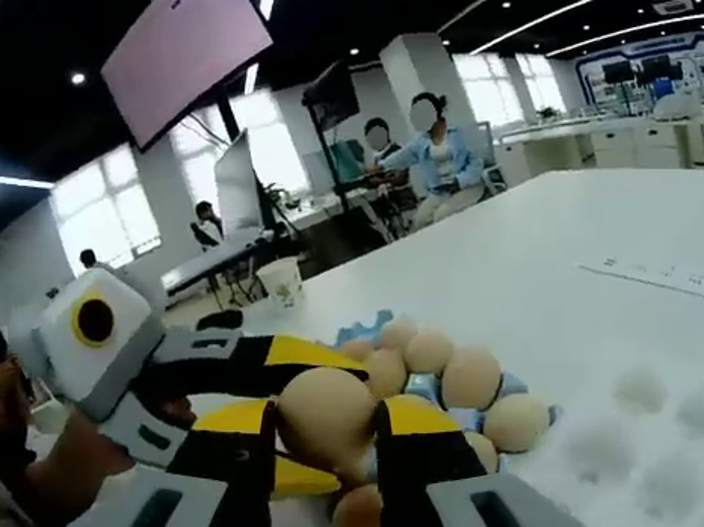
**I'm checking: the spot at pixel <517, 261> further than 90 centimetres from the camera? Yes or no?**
No.

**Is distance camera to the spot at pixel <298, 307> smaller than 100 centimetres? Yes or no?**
Yes.

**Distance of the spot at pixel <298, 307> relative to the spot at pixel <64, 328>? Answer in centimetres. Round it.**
45 centimetres.

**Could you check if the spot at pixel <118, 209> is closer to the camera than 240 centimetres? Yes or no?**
No.

